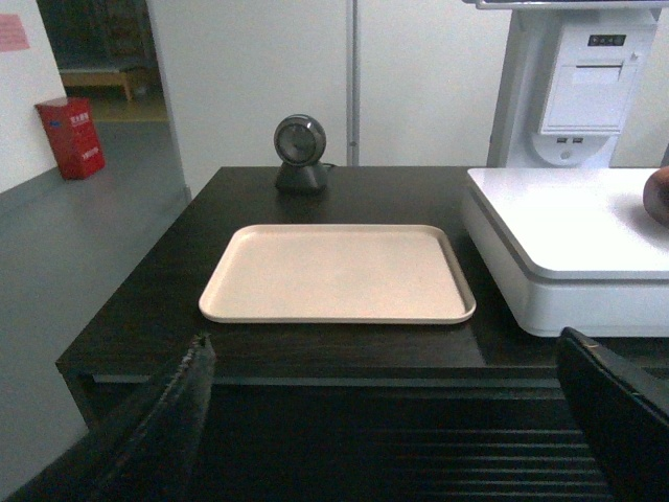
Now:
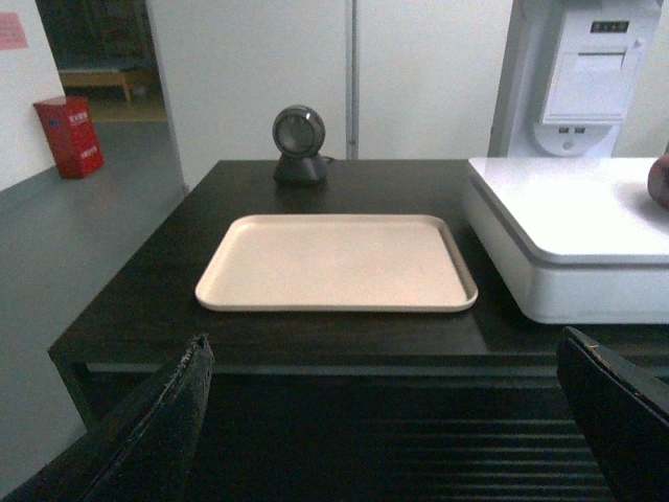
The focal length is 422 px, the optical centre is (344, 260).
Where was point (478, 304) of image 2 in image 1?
[475, 317]
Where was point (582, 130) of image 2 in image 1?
[580, 140]
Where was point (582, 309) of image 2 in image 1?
[577, 322]
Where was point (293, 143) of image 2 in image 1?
[294, 152]
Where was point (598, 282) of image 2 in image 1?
[593, 297]
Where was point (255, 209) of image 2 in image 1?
[257, 218]
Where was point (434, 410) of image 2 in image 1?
[432, 421]
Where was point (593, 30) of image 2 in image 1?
[590, 44]
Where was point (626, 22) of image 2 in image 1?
[623, 36]
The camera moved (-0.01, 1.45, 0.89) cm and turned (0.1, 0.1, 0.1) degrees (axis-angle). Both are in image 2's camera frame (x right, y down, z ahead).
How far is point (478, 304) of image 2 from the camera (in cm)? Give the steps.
Same point in image 1: (475, 317)
Lens distortion: small
Without the rotation = (475, 317) rotated by (-0.1, -0.1, -0.1) degrees = (474, 317)
Shift in y = 317 - 304 = 13 px
Pixels from centre = 317 - 260 = 57 px
Depth = (focal length * move down - pixels from centre * move ahead) / shift = (422 * 1.45 - 57 * 0.89) / 13 = (611.9 - 50.73) / 13 = 561.17 / 13 = 43.2 cm
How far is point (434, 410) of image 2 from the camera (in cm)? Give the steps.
Same point in image 1: (432, 421)
Lens distortion: small
Without the rotation = (432, 421) rotated by (-0.1, -0.1, -0.1) degrees = (432, 422)
Shift in y = 422 - 410 = 12 px
Pixels from centre = 422 - 260 = 162 px
Depth = (focal length * move down - pixels from centre * move ahead) / shift = (422 * 1.45 - 162 * 0.89) / 12 = (611.9 - 144.18) / 12 = 467.72 / 12 = 39.0 cm
